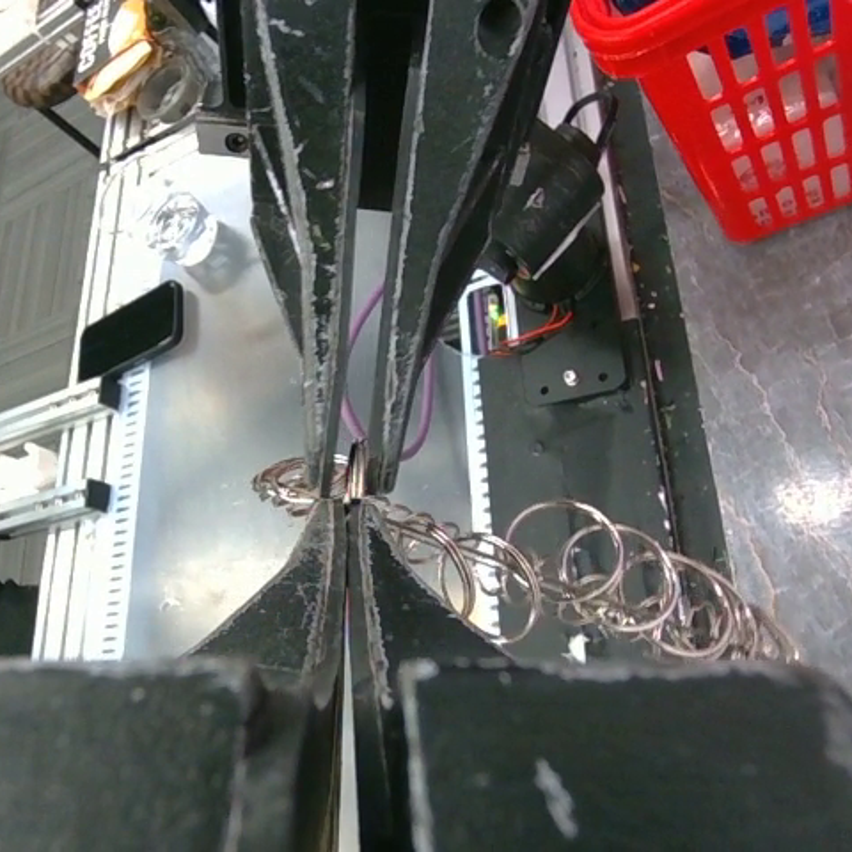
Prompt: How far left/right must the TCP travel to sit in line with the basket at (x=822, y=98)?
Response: 22.9 cm to the right

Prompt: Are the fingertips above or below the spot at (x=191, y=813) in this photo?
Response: above

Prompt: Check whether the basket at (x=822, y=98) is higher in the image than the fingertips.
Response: yes

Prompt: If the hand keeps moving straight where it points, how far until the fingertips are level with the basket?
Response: roughly 27.2 cm

